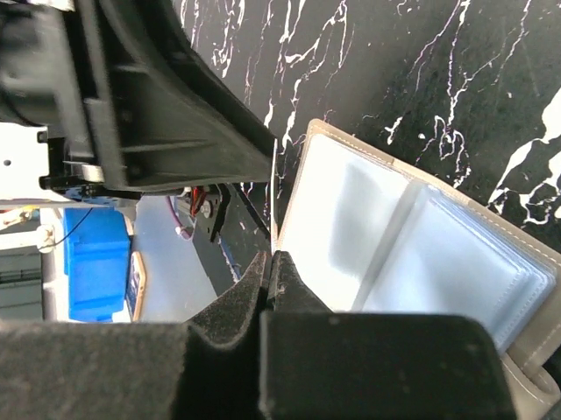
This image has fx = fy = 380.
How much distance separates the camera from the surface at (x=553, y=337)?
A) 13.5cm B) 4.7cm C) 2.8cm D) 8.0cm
A
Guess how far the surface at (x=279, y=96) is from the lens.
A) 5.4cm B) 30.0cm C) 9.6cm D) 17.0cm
B
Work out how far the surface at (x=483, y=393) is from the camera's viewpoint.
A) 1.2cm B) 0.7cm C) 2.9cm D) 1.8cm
C
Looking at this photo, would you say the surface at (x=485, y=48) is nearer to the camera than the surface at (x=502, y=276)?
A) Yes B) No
B
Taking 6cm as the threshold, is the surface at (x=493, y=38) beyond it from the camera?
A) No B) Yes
B
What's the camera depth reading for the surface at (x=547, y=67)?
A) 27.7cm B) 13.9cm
B
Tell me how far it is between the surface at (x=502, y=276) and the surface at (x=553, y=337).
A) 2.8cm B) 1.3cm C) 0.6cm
A
